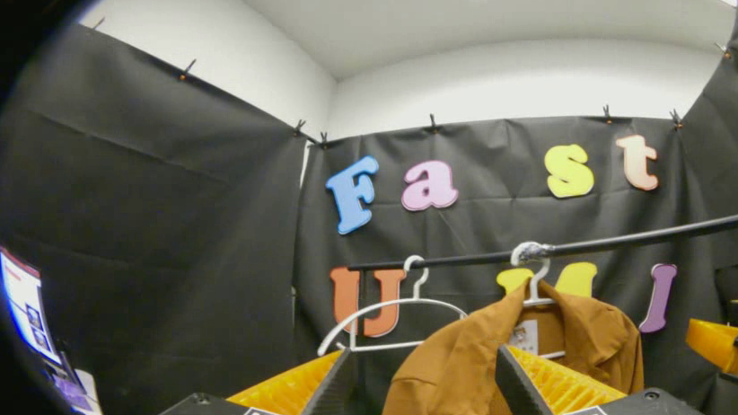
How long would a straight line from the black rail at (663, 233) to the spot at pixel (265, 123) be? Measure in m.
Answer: 1.365 m
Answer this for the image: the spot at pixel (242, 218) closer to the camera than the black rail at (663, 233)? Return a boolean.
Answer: False
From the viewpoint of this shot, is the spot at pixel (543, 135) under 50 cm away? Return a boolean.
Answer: False
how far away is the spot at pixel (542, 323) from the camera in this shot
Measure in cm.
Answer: 30.7 cm
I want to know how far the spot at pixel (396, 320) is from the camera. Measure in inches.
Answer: 35.2 in
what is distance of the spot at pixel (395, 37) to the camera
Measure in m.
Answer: 1.921 m
